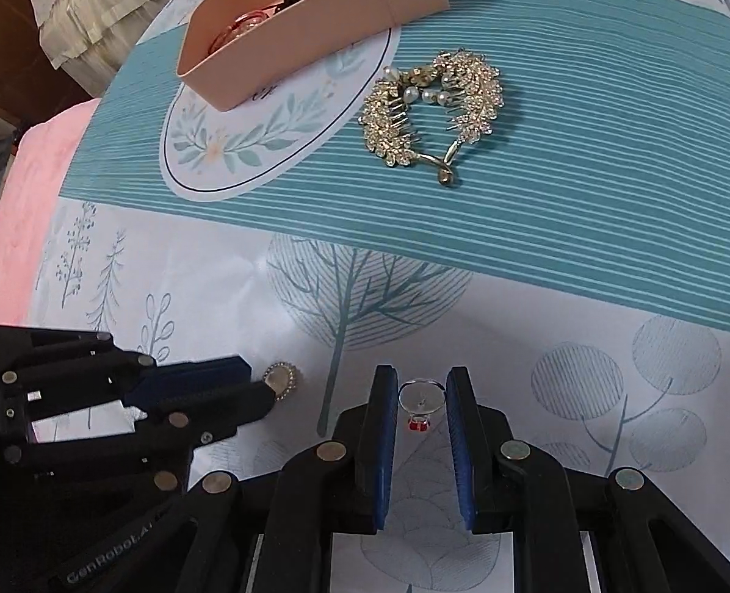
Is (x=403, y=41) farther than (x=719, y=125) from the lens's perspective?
Yes

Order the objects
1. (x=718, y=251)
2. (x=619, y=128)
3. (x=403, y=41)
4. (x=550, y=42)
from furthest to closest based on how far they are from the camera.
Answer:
(x=403, y=41) → (x=550, y=42) → (x=619, y=128) → (x=718, y=251)

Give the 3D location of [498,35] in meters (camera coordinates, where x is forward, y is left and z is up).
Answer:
(0.164, -0.070, 0.149)

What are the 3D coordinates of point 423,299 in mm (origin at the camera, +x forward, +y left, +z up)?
(152, -24, -1)

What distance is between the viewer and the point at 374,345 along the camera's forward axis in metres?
0.156

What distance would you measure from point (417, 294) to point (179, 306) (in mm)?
144

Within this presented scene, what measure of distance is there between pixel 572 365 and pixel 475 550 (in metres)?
0.087

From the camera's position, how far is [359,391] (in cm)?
15.5

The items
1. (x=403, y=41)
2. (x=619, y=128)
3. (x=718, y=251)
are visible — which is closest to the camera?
(x=718, y=251)

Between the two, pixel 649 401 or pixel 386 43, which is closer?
pixel 649 401

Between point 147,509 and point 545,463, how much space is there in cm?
10.1

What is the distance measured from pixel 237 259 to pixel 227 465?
0.109m

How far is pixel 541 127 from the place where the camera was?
0.479 feet

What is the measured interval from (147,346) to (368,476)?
0.198 m

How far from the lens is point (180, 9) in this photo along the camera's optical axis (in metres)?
0.342

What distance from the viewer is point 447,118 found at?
16.4cm

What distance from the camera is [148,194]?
0.245 m

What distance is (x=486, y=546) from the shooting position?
0.402ft

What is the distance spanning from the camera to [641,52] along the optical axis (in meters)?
0.132

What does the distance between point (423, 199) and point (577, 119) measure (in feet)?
0.278

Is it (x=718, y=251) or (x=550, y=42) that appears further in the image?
(x=550, y=42)

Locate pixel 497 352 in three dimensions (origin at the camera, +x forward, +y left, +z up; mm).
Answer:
(137, -51, -22)

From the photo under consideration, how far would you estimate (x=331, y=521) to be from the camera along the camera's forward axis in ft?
0.223
